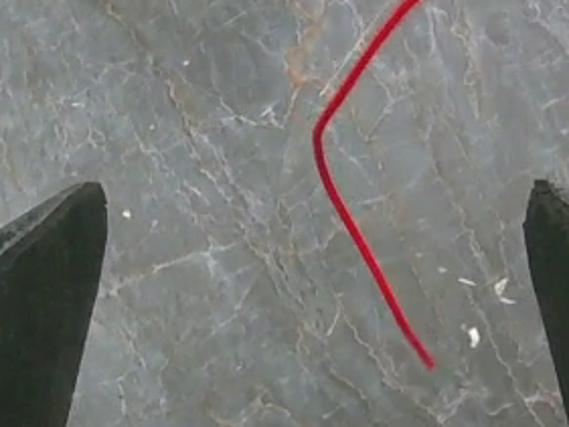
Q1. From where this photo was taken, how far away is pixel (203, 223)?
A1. Pixel (203, 223) has a depth from the camera of 309 millimeters.

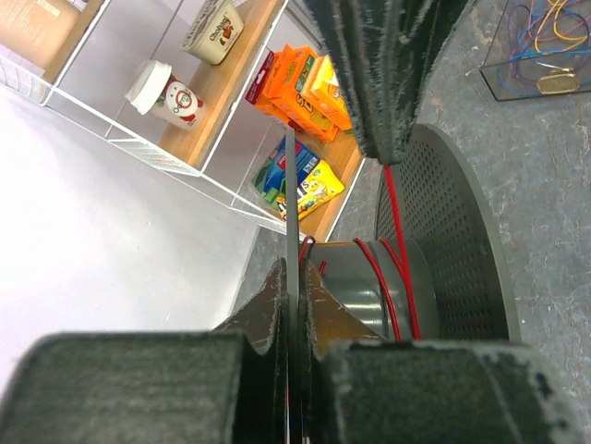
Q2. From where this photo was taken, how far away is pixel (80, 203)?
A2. Pixel (80, 203) has a depth from the camera of 553 millimeters.

